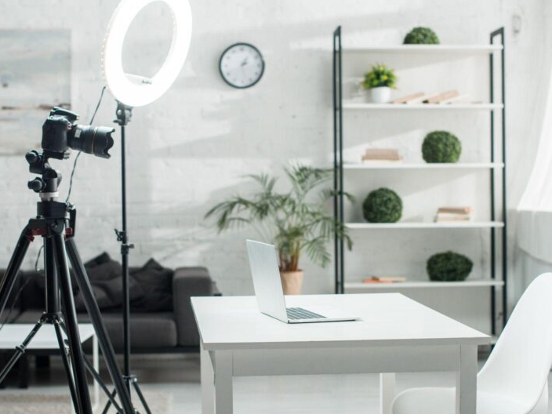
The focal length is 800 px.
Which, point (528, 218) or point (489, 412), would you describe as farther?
point (528, 218)

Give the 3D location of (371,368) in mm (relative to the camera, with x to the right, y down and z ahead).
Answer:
(222, 375, 1851)

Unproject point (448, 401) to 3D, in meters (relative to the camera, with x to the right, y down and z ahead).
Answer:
(0.50, 0.56, 2.30)

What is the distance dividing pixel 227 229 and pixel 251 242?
2962mm

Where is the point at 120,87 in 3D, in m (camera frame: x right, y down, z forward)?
(-0.46, -0.36, 2.39)

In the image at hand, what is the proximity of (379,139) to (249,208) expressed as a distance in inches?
37.8

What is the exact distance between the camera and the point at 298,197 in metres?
5.02

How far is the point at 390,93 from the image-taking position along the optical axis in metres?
5.13

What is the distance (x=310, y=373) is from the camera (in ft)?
6.02

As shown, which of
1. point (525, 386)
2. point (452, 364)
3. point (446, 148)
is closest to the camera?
point (452, 364)

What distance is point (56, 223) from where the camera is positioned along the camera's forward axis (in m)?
2.12

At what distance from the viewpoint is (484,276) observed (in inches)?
208

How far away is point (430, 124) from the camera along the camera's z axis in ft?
17.1

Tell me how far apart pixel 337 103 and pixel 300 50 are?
0.42m

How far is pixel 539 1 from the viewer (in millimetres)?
5268

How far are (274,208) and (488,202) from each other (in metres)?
1.45

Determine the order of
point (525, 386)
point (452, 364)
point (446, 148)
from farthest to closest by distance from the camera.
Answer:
point (446, 148)
point (525, 386)
point (452, 364)

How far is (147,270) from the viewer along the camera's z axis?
4820mm

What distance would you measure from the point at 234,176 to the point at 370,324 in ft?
10.5

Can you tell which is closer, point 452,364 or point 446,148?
point 452,364

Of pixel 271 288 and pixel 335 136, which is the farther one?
pixel 335 136

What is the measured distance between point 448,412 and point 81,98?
3.59m

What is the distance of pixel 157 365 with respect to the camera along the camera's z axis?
16.2 feet
